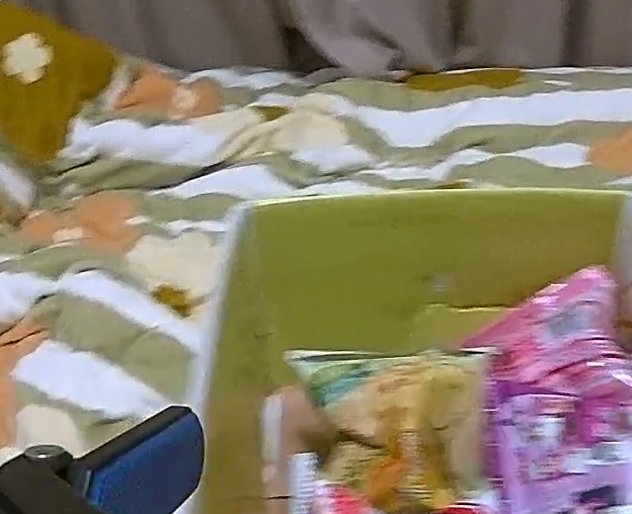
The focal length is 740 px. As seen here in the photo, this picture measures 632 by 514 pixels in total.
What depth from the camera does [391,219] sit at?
438mm

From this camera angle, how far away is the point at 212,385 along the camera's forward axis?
319 millimetres

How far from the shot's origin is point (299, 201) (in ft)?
1.409

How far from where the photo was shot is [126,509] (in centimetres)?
11.5

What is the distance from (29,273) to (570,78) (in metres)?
1.010

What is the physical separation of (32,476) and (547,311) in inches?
14.51

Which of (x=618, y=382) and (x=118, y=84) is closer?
(x=618, y=382)

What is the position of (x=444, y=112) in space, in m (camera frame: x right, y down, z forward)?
(0.213, -0.243, 1.207)

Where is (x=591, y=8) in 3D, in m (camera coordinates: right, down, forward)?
(0.576, -0.536, 1.433)

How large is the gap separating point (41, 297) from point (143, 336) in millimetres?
155

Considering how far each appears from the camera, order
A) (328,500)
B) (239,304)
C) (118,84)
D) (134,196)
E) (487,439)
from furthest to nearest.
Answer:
1. (118,84)
2. (134,196)
3. (239,304)
4. (487,439)
5. (328,500)

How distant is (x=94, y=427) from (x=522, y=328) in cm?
43.1

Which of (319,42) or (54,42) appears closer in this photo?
(54,42)

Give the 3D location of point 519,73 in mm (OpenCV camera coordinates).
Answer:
(392, -359, 1366)

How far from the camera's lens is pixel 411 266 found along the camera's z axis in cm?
45.0

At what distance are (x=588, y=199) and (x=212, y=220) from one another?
656mm

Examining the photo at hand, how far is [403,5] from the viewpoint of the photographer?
1.372 meters

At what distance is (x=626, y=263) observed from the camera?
42.4 cm

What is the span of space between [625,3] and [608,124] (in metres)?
0.455

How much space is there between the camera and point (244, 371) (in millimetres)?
388

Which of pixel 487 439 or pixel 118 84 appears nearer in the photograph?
pixel 487 439

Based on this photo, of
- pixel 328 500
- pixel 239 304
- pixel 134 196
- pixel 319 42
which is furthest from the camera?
pixel 319 42

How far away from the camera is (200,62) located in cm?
153.9
